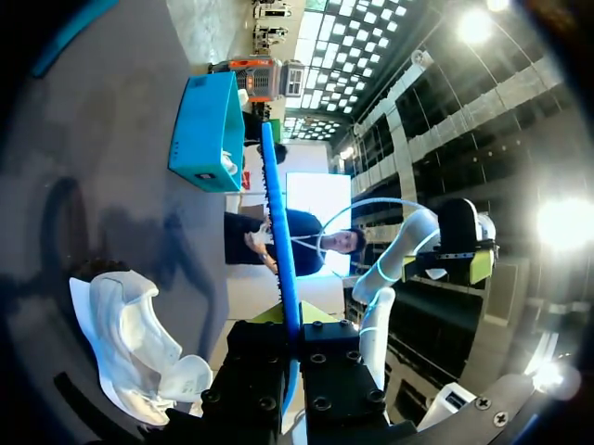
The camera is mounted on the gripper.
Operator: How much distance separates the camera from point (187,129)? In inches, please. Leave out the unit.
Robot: 15.4
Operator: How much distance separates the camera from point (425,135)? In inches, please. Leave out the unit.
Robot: 144.6
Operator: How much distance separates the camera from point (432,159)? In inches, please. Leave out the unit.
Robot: 148.8
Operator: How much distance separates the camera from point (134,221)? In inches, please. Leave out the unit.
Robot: 10.4
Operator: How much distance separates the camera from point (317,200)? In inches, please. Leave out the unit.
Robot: 72.8
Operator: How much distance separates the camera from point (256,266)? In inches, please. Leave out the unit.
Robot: 85.8
